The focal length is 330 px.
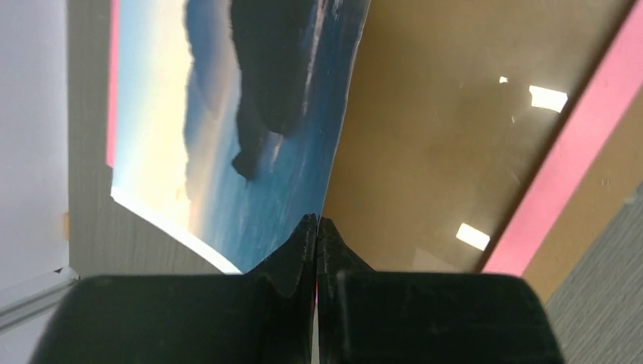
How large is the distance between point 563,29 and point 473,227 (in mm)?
134

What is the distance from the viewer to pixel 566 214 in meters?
0.209

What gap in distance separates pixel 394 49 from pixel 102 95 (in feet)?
1.238

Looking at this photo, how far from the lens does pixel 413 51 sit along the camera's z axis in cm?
22.8

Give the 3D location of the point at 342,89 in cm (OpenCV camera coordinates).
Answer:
(1.7, -7.4, 25.6)

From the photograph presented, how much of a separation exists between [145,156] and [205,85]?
0.137 m

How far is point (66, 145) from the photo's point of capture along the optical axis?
494 millimetres

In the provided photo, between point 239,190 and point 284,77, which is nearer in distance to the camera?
point 284,77

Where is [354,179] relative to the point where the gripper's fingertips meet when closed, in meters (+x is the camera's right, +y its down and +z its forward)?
(0.030, -0.022, 0.123)

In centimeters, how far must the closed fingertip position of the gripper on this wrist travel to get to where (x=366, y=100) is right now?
13.6

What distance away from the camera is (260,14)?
274 mm

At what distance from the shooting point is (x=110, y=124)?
41.5cm

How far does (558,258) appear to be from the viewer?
0.710ft

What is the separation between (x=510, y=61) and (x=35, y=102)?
574 mm

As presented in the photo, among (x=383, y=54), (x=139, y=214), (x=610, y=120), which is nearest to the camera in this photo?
(x=610, y=120)

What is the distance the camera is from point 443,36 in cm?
21.7

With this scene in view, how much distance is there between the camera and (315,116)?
0.888 ft

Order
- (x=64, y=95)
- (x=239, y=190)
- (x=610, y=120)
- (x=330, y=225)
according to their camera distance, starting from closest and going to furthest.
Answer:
(x=330, y=225)
(x=610, y=120)
(x=239, y=190)
(x=64, y=95)

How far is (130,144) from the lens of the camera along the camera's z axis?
402 mm

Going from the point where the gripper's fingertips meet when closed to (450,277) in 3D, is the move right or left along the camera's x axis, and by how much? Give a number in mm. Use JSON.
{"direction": "right", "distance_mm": 16}

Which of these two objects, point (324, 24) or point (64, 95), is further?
point (64, 95)

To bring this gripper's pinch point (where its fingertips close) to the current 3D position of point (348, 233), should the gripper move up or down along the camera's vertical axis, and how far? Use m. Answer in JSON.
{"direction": "down", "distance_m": 0.025}

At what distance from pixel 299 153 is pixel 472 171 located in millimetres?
138

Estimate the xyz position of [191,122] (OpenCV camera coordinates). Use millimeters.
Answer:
(-136, -65, 343)

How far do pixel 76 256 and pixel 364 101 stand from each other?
1.902ft

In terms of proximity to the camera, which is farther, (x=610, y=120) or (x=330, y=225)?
(x=610, y=120)

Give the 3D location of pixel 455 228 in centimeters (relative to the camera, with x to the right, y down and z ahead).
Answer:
(10.0, 3.3, 24.4)
